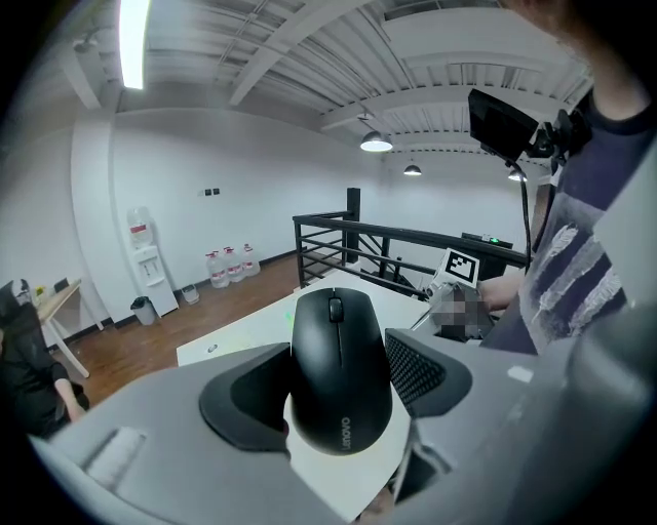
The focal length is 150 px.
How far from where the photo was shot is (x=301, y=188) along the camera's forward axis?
9.691 ft

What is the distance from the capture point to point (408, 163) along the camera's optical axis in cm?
430.9

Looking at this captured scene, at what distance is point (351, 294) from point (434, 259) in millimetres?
4460

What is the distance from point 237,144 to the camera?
1879 millimetres

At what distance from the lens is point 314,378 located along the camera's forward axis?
0.081m

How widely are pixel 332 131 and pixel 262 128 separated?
175.4cm

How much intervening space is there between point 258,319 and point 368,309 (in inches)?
20.76

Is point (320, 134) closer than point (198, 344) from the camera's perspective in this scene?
No

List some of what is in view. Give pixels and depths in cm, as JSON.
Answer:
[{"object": "black computer mouse", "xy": [339, 364], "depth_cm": 8.6}]

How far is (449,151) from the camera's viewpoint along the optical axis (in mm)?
3421

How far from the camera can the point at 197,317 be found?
4.590ft

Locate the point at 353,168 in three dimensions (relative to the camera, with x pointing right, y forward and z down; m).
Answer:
(0.599, 3.947, -2.552)

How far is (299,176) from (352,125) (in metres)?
2.031

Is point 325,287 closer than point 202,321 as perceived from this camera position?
Yes

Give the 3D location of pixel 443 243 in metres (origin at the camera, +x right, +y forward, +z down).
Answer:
(0.652, 0.790, -0.096)

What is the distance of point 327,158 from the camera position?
127.42 inches

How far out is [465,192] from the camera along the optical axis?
3.468 meters

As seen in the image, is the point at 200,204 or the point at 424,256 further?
the point at 424,256
